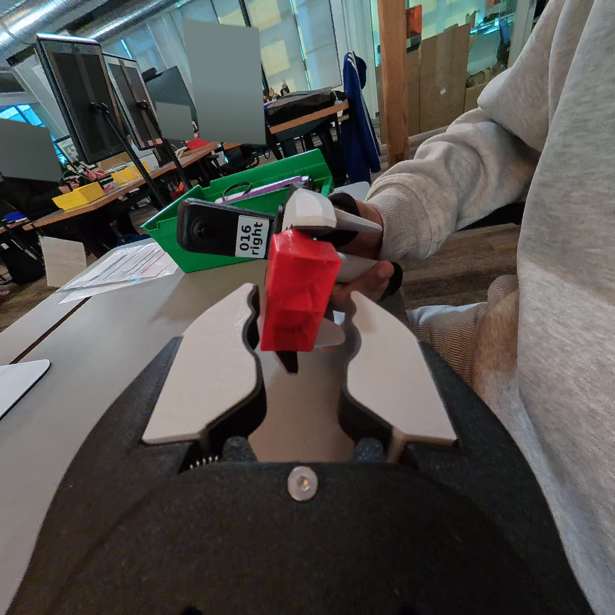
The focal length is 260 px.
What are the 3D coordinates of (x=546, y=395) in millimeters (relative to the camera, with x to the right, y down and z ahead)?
(141, 52, 153)

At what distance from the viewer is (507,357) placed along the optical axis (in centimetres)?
21.4

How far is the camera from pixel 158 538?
4.3 cm

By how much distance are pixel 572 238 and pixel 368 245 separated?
5.60 inches

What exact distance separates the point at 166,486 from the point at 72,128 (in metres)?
1.229

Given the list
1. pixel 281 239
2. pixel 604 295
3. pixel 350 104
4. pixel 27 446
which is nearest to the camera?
pixel 281 239

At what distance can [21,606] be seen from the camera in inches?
1.56

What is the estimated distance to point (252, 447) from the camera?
0.199 m

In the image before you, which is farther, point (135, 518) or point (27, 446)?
point (27, 446)

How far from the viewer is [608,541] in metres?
0.115

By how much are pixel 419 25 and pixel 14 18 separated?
6008mm

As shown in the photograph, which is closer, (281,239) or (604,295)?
(281,239)

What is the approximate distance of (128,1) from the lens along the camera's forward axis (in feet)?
14.745

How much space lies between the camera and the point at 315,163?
499mm

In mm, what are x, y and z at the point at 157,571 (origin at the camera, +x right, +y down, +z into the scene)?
(-23, 41, 40)

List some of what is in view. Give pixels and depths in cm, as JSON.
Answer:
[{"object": "grey table", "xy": [100, 332], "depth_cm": 40.3}, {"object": "green bin", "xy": [206, 261], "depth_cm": 45.6}]

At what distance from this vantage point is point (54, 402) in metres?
0.307

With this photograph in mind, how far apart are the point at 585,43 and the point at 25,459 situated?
53.8 cm
